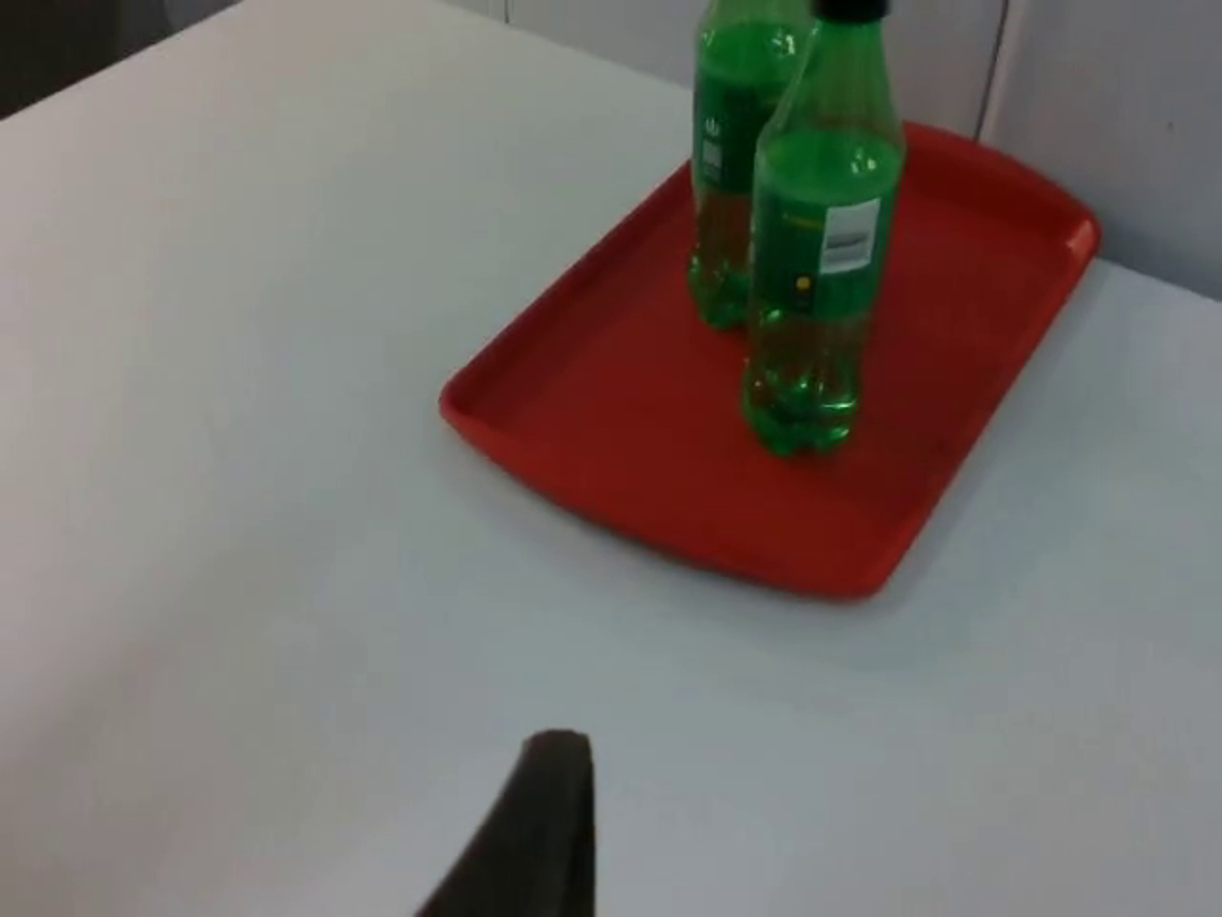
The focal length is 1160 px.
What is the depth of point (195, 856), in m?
0.463
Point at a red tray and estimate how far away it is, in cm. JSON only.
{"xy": [600, 400], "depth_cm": 63.0}
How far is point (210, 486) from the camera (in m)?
0.600
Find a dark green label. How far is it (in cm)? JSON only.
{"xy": [732, 113], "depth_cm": 56.4}
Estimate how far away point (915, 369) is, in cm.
63.6
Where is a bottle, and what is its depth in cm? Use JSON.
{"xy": [829, 157], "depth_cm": 47.5}
